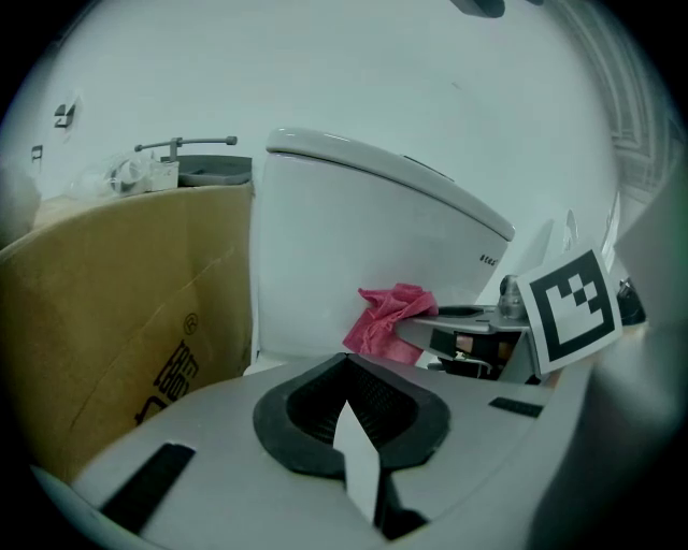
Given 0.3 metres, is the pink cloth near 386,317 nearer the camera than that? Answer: Yep
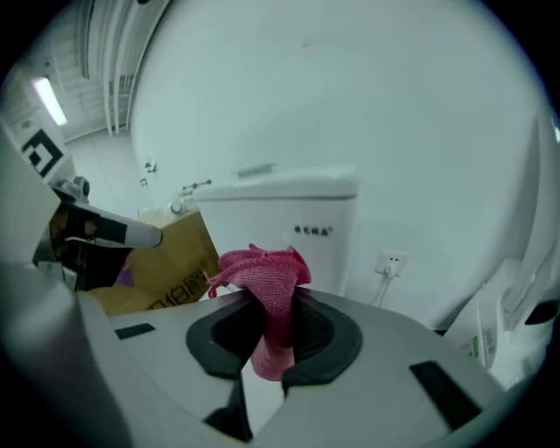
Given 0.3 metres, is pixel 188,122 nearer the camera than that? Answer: Nope
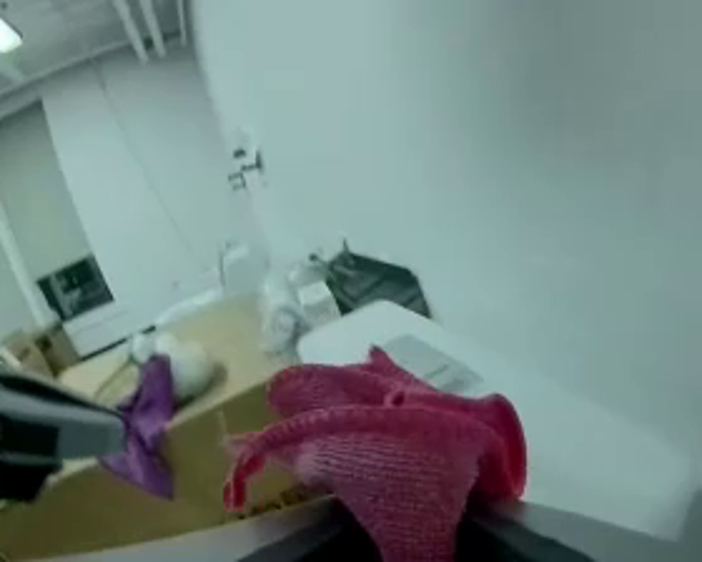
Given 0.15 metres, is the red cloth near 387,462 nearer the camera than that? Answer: Yep
